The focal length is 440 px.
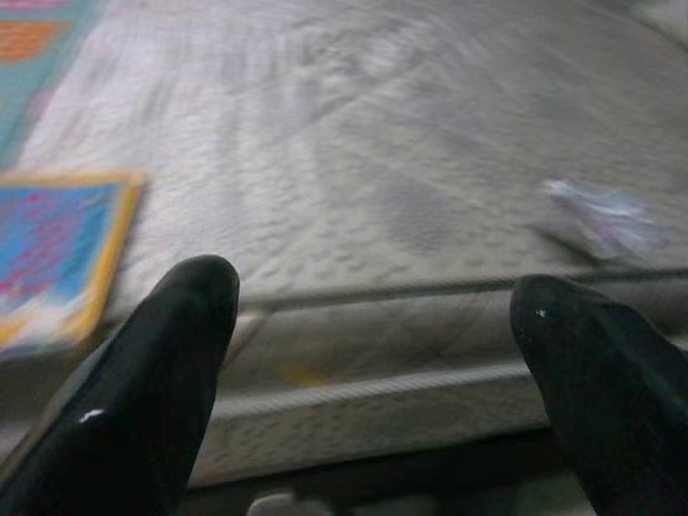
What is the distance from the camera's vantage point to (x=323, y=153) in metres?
0.395

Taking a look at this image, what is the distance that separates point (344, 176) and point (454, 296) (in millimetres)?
144

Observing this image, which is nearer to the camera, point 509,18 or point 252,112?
point 252,112

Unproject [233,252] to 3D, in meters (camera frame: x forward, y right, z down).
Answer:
(0.297, -0.080, -0.006)

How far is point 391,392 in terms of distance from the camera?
30.6 cm

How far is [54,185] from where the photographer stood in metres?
0.311

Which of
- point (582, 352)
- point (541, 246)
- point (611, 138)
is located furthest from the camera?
point (611, 138)

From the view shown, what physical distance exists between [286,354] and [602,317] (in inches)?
8.79

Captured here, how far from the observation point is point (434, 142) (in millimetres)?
433

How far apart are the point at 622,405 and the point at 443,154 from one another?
37.7cm

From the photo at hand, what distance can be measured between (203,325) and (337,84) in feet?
1.552

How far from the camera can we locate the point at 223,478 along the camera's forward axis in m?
0.374

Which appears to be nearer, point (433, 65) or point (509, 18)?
point (433, 65)

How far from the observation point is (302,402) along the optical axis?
290mm

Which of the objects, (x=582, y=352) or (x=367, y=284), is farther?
(x=367, y=284)

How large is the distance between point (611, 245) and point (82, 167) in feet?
1.396

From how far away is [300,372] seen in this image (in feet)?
0.928

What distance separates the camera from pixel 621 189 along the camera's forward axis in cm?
41.4

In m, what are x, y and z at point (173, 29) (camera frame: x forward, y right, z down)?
(0.562, -0.232, -0.301)

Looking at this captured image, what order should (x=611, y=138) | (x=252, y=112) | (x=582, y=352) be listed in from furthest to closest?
(x=611, y=138) > (x=252, y=112) > (x=582, y=352)

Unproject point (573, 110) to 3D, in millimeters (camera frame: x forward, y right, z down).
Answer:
(535, 274, -186)

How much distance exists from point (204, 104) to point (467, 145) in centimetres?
26.6

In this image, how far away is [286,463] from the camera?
37.6 centimetres
